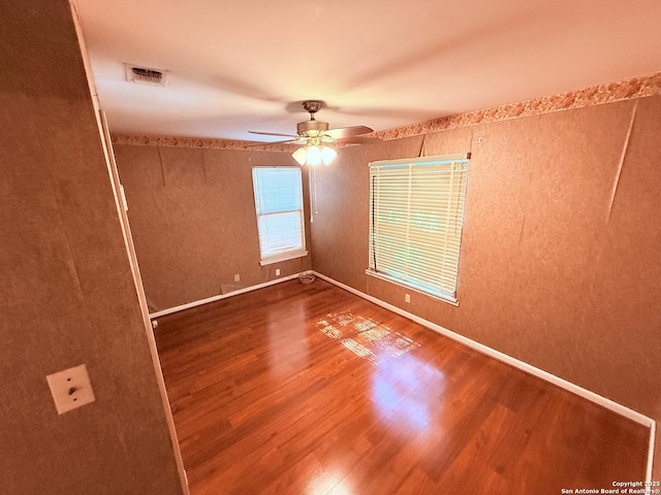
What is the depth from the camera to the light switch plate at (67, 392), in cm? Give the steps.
Edges: (51, 395), (91, 382)
Real span across the view ≈ 11.7 cm
Span in the image = √((91 − 51)² + (395 − 382)²) = 42 px
Focal length ≈ 260 px
Distance = focal length × real span ÷ span in the image = 260 × 11.7 ÷ 42 = 72.4 cm
